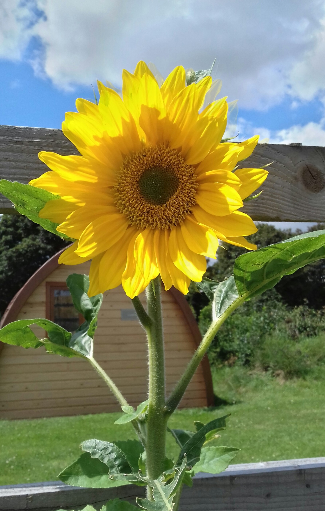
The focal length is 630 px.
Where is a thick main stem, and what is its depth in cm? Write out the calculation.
Location: (155, 384)
Opposite edges: (155, 278), (156, 477)
Span in pixels = √((156 − 155)² + (477 − 278)²) = 199 px
Actual span ≈ 17.3 cm
Distance from the camera = focal length × actual span ÷ span in pixels = 630 × 17.3 ÷ 199 = 54.8 cm
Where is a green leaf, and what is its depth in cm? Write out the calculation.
Location: (88, 473)
Opposite edges: (62, 470), (127, 482)
Span in pixels = √((127 − 62)² + (482 − 470)²) = 66 px
Actual span ≈ 5.8 cm
Distance from the camera = focal length × actual span ÷ span in pixels = 630 × 5.8 ÷ 66 = 55.4 cm
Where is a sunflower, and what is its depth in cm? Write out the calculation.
Location: (150, 184)
Opposite edges: (111, 288), (183, 67)
Span in pixels = √((183 − 111)² + (288 − 67)²) = 232 px
Actual span ≈ 19.4 cm
Distance from the camera = focal length × actual span ÷ span in pixels = 630 × 19.4 ÷ 232 = 52.7 cm
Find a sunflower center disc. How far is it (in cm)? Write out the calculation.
Location: (156, 188)
Opposite edges: (139, 228), (171, 149)
Span in pixels = √((171 − 139)² + (228 − 149)²) = 85 px
Actual span ≈ 7.3 cm
Distance from the camera = focal length × actual span ÷ span in pixels = 630 × 7.3 ÷ 85 = 54.1 cm
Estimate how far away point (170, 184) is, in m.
0.55
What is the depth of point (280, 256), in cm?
49.8
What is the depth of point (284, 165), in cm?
69.0
